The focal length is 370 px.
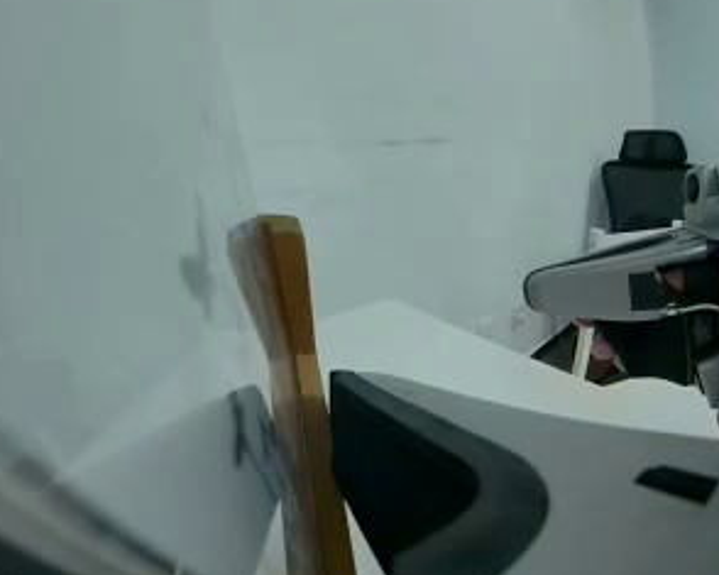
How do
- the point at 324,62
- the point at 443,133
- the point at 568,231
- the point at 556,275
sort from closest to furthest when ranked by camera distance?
the point at 556,275
the point at 324,62
the point at 443,133
the point at 568,231

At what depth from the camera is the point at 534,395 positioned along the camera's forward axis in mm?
486

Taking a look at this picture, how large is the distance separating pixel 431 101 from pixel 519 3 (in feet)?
2.383

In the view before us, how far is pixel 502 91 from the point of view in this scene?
1.176 m

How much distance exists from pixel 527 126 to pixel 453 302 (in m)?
0.724

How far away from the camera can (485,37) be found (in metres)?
1.060

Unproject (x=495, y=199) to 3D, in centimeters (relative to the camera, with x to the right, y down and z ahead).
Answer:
(47.6, -28.6, 127.0)

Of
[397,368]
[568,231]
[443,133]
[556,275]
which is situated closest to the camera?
[556,275]

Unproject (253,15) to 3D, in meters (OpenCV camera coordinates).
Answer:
(-0.188, -0.535, 0.580)

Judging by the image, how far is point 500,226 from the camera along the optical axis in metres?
1.332

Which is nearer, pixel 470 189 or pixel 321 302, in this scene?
pixel 321 302

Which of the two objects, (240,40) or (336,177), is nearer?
(240,40)

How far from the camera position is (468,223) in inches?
47.20

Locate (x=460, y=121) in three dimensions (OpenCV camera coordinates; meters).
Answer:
(0.326, -0.485, 1.061)

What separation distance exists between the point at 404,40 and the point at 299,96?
14.99 inches

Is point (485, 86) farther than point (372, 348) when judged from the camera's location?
Yes

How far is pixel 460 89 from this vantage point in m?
1.030

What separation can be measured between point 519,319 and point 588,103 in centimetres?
115.2

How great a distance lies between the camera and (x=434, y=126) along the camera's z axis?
99.0 cm

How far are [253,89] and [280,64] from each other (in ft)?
0.282

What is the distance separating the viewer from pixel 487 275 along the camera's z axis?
4.447 ft

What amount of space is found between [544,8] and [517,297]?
3.997ft

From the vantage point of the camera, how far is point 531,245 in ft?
5.040
